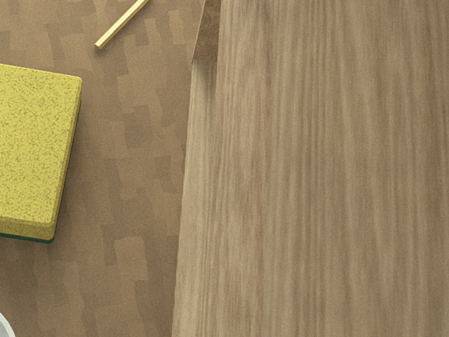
The point at (39, 147) and the point at (398, 176) differ in depth, and the closer of them is the point at (398, 176).
The point at (416, 222) and the point at (50, 227) differ in depth, and the closer of them is the point at (416, 222).
The point at (234, 1) and the point at (433, 239) differ in depth, and the closer of them is the point at (433, 239).
In the real scene, the point at (39, 147) and the point at (234, 1) are separated by 0.18 m, point to point.
